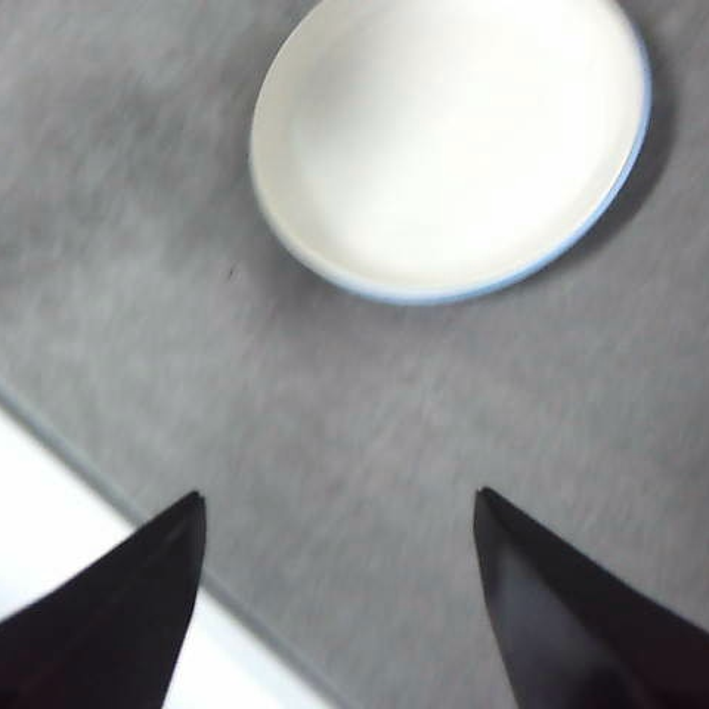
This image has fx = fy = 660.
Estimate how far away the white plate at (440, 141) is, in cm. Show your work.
Real size ~ 20.7 cm
Opposite edges: (251, 151), (637, 151)
Apparent size = 637 - 251 = 386 px
Distance = focal length * real size / apparent size = 660 * 20.7 / 386 = 35.4 cm
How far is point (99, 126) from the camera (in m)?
0.491
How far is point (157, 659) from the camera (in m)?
0.099
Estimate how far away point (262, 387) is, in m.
0.381
